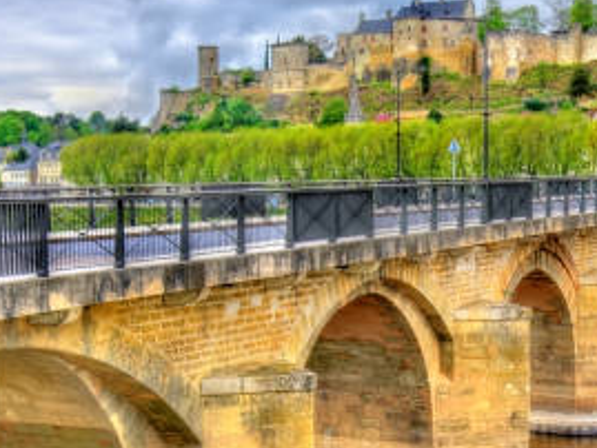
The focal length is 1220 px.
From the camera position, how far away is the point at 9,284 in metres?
10.4

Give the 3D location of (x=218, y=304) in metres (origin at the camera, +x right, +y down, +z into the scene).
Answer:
(-0.90, 0.93, 14.08)

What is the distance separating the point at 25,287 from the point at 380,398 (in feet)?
35.8

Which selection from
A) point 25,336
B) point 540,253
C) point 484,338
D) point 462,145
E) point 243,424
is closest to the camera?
point 25,336

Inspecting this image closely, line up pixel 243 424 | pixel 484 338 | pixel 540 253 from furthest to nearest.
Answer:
pixel 540 253 → pixel 484 338 → pixel 243 424

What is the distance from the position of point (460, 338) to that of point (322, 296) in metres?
4.72

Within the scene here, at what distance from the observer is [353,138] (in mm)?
67487

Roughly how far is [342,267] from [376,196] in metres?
2.58

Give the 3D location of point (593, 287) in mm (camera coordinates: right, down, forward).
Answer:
(6344, 1363, 25741)

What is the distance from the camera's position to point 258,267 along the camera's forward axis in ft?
45.6

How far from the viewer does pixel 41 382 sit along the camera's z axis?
13.0 meters

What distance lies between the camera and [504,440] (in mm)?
20440

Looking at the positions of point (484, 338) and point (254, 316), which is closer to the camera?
point (254, 316)

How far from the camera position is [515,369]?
20.3 meters

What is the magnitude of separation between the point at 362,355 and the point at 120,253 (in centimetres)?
917

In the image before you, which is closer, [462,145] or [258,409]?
[258,409]

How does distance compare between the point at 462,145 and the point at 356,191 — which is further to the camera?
the point at 462,145

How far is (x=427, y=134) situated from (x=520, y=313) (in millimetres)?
45527

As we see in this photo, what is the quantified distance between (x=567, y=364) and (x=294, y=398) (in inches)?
515

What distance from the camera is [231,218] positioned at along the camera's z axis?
619 inches

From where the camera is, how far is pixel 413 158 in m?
63.4

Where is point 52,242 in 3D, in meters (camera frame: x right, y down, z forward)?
(-2.40, 0.19, 12.24)

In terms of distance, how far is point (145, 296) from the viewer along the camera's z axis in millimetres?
12397
